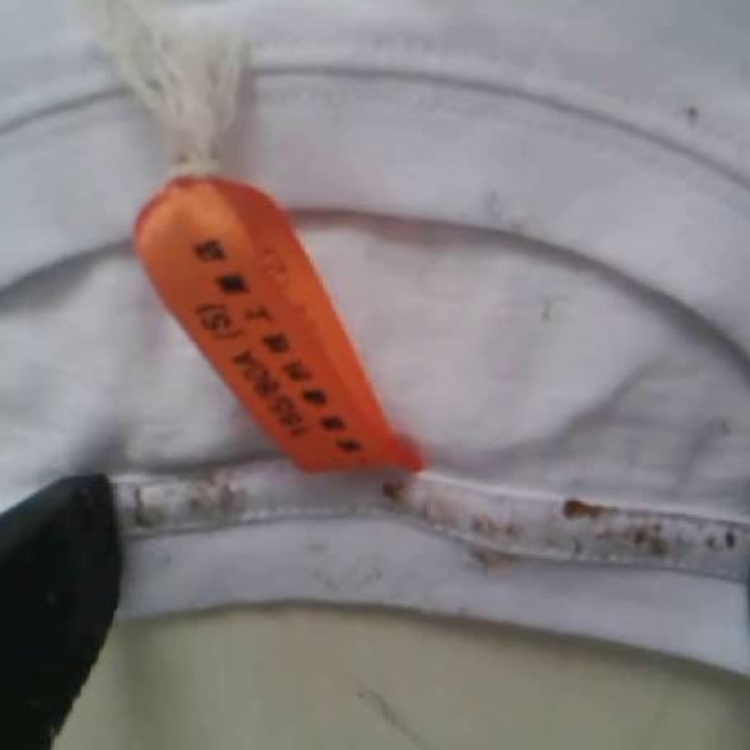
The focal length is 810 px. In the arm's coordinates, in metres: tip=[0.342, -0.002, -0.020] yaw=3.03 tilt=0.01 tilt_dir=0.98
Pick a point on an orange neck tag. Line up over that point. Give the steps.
Orange neck tag: pixel (272, 332)
Going straight down, the gripper lands at: (443, 536)
Gap right in the picture ≈ -0.021 m
Gap up in the picture ≈ 0.036 m
Picture right, in the arm's axes = (cos(yaw), sin(yaw)) = (cos(3.03), sin(3.03)) = (-0.994, 0.111)
Picture up, in the arm's axes = (-sin(yaw), cos(yaw)) = (-0.111, -0.994)
Move = gap right × picture right + gap up × picture up = -0.021 × (-0.994, 0.111) + 0.036 × (-0.111, -0.994) = (0.017, -0.038) m
New position = tip + move = (0.342, -0.002) + (0.017, -0.038) = (0.359, -0.040) m
Length of the move = √(0.017² + (-0.038)²) = 0.042 m
Lined up to begin with (within 0.02 m)? 0.042 ≥ 0.02, so no
